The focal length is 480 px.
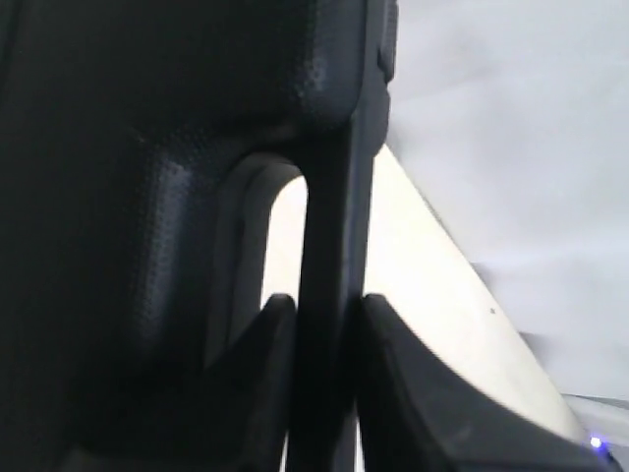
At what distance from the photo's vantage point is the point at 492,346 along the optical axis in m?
0.626

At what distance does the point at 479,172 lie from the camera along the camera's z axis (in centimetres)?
44.0

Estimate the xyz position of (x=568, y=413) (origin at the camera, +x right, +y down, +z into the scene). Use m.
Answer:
(0.400, 0.305, 0.767)

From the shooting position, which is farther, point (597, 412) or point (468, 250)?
point (597, 412)

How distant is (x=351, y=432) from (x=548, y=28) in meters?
0.316

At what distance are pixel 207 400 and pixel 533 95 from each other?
1.198ft

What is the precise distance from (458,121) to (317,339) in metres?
0.349

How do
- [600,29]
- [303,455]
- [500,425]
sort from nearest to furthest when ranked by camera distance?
[500,425]
[303,455]
[600,29]

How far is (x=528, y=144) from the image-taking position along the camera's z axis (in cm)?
39.6

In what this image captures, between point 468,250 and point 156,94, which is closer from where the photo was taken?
point 156,94

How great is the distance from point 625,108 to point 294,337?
0.338 metres

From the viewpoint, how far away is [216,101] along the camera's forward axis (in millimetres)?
103

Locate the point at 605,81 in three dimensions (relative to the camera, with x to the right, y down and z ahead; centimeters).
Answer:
(19.8, -9.3, 33.1)

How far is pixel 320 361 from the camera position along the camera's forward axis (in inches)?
3.97

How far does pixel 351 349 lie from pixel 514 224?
413 millimetres

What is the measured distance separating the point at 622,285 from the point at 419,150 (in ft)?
0.766

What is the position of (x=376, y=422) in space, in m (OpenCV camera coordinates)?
(0.011, 0.034, 0.082)

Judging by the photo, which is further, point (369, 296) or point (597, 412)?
point (597, 412)

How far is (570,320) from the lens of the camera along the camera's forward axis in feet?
1.798

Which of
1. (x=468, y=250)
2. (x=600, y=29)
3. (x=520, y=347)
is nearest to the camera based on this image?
(x=600, y=29)

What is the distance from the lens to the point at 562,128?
0.374 meters

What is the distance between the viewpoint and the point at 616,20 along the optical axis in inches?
11.94

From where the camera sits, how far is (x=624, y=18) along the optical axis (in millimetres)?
299
